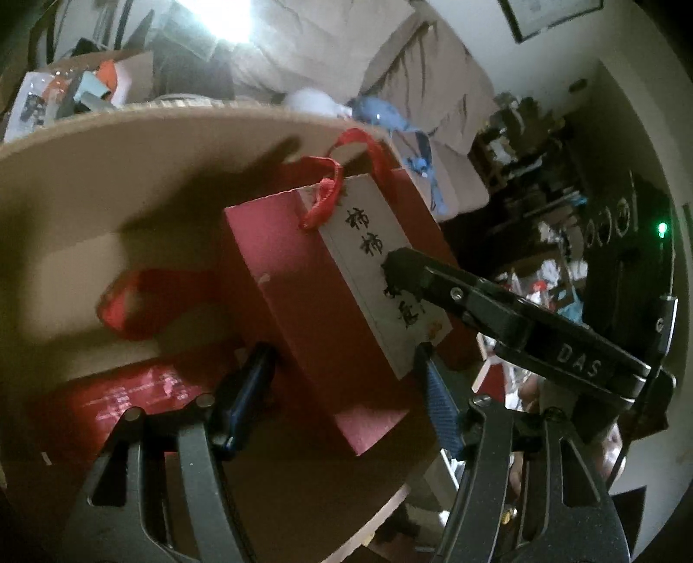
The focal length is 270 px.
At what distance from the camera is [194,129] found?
0.372 feet

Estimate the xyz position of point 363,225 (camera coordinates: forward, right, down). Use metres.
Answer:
(0.127, 0.009, -0.026)

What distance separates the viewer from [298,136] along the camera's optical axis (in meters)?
0.171

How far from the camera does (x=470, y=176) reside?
4.963ft

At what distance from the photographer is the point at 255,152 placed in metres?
0.165

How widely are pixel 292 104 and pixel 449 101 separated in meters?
0.978

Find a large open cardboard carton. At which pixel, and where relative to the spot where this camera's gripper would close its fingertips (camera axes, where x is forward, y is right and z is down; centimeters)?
(130, 173), offset (-1.9, -12.6, -9.7)

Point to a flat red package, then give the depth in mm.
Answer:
(130, 399), 116 mm

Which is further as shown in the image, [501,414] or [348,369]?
[348,369]

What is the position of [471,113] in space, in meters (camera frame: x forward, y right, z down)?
(1.244, 0.761, -0.994)

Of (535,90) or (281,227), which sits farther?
(535,90)

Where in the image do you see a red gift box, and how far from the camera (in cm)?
(329,299), 10.9 cm

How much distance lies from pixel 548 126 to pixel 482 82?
189.1 centimetres

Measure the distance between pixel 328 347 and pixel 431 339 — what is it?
58mm

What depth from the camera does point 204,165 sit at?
5.83 inches

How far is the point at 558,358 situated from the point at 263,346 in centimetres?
11.1

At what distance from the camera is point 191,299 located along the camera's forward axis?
17.1cm

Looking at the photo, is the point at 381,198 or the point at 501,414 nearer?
the point at 501,414

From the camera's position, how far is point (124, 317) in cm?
13.2

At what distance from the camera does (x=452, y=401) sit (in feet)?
0.242
